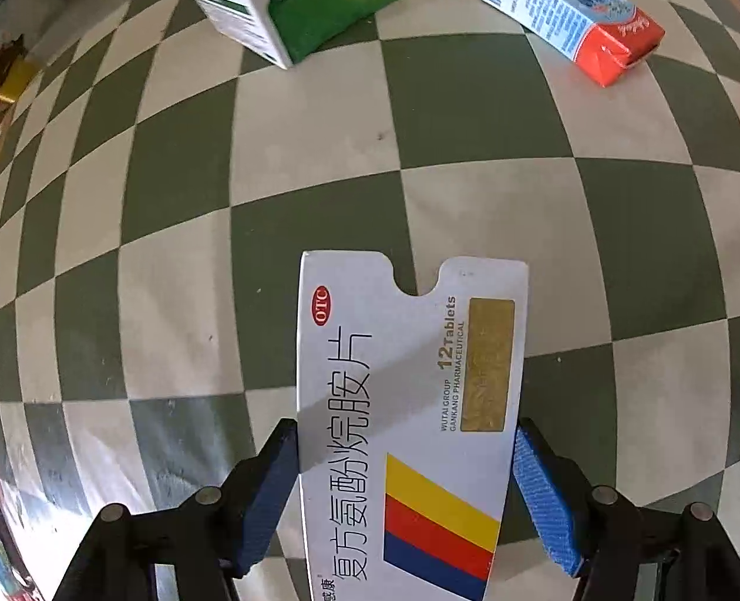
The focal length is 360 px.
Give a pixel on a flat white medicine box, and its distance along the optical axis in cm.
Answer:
(408, 428), 11.2 cm

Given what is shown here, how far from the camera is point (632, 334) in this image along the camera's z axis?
0.396ft

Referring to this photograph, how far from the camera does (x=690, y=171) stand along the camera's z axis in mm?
123

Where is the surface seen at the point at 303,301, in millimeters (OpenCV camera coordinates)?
(-21, 0, 115)

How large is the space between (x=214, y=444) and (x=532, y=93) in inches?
8.51

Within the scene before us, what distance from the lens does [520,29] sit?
5.51 inches

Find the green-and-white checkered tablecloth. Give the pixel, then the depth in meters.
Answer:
(461, 123), 0.139 meters

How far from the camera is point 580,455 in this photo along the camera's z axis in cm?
11.8

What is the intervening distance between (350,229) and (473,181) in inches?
2.07

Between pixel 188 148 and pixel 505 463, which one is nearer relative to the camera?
pixel 505 463

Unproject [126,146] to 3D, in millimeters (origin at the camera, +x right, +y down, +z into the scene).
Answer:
(-145, -93, 162)

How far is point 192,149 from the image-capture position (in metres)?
0.158

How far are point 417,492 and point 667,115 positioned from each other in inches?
8.84

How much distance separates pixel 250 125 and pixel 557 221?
0.146 meters

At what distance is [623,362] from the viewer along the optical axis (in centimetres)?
11.7

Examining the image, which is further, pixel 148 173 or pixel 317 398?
pixel 148 173

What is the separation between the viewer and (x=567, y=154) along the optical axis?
0.132 m

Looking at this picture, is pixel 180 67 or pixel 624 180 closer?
pixel 624 180

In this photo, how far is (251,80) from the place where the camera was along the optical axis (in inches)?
6.29
